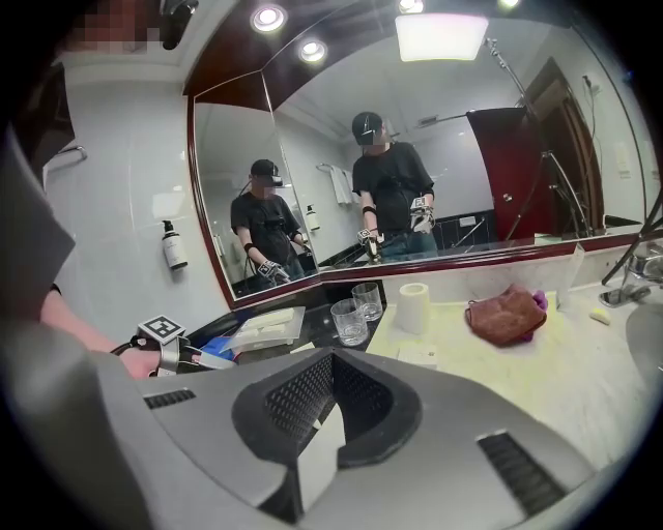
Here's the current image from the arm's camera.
**Is the spot at pixel 352,142 farther from the camera than the spot at pixel 284,345? (yes/no)**
Yes.

**In this picture, how far from the camera is the spot at pixel 328,253? [centimetres] Reply in plain English.**
The spot at pixel 328,253 sits 116.8 centimetres from the camera.

**What's the straight distance from the spot at pixel 318,249 over to the spot at pixel 352,142? [centimetres] Reply in plain English.**
The distance separating the spot at pixel 318,249 and the spot at pixel 352,142 is roughly 152.0 centimetres.

**Depth reading at the spot at pixel 318,249? [centimetres] Reply in plain English.**
In camera coordinates, the spot at pixel 318,249 has a depth of 106.7 centimetres.

**distance camera the spot at pixel 285,298
[centimetres] Reply in plain English.**
The scene depth at the spot at pixel 285,298 is 58.2 centimetres.

**Range to the spot at pixel 401,303? [centimetres] Reply in plain English.**
In camera coordinates, the spot at pixel 401,303 has a depth of 33.6 centimetres.

